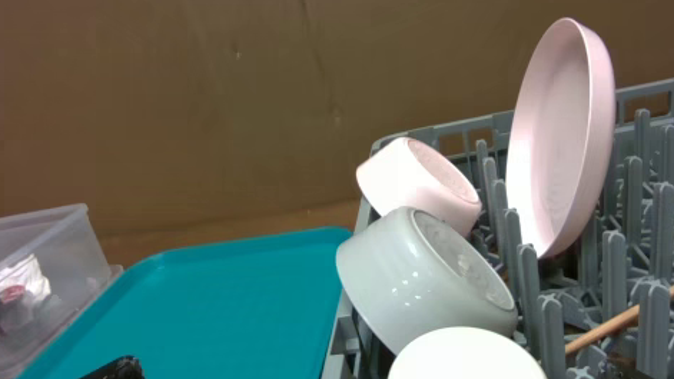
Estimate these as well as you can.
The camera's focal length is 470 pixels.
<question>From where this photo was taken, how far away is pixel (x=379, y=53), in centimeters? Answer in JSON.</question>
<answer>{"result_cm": 57.0}</answer>
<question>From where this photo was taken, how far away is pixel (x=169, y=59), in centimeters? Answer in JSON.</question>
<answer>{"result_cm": 62.9}</answer>
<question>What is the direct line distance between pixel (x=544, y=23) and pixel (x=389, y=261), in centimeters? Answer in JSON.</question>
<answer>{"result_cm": 40.9}</answer>
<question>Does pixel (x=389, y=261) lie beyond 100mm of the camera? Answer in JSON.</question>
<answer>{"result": true}</answer>
